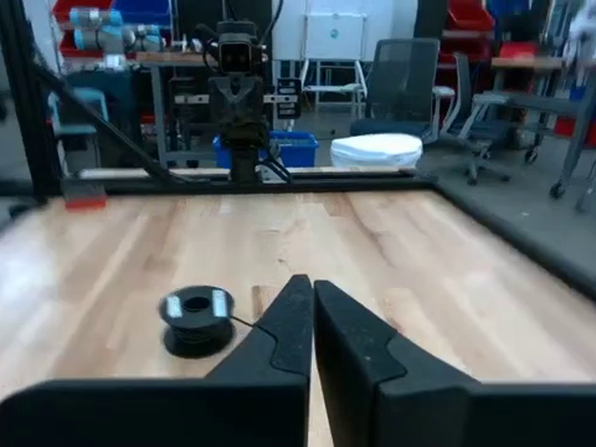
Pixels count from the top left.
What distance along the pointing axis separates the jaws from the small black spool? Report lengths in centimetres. 22.5
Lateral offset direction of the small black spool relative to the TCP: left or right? left
